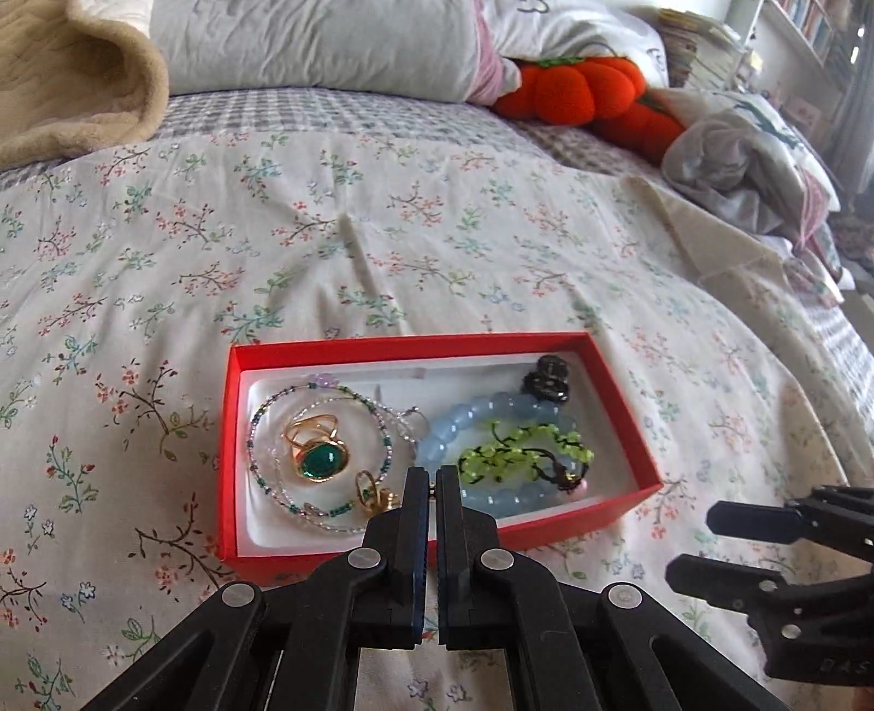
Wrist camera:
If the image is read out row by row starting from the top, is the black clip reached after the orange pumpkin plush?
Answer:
yes
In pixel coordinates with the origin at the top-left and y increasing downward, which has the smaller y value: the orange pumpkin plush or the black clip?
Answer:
the orange pumpkin plush
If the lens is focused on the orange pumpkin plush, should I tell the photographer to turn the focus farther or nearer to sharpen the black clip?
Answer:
nearer
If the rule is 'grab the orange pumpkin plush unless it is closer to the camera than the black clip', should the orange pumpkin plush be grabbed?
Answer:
yes
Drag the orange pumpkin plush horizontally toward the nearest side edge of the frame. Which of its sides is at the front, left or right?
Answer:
right
